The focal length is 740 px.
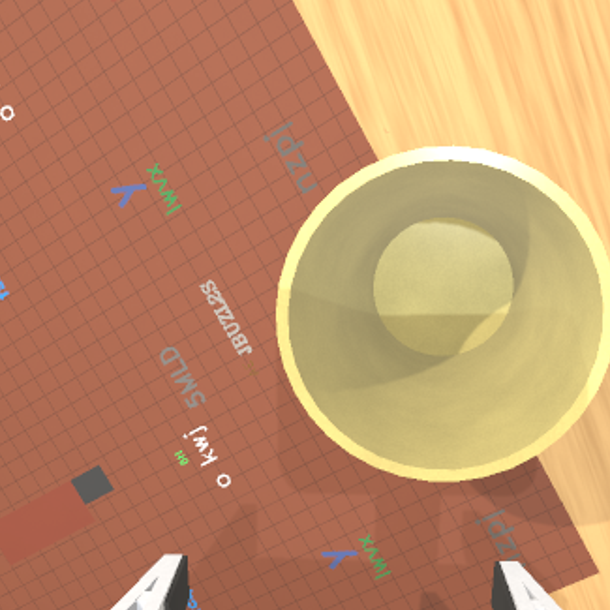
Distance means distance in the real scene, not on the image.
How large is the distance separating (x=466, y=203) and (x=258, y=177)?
8.5 centimetres

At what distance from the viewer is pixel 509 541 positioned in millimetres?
274

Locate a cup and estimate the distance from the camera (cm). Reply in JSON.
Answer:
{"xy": [445, 314], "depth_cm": 26.5}

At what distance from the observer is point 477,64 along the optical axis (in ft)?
0.850

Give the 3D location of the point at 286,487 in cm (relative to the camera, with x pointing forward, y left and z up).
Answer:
(28.8, 0.7, -7.2)

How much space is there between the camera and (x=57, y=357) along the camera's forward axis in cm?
30.0

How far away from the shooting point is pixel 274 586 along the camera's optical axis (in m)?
0.294

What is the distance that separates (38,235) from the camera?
0.970 ft

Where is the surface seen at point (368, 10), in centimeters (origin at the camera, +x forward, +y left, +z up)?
(26.4, -2.2, 10.0)

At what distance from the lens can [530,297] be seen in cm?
23.5

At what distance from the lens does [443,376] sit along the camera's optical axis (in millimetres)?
245

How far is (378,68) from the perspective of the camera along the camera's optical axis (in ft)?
0.871
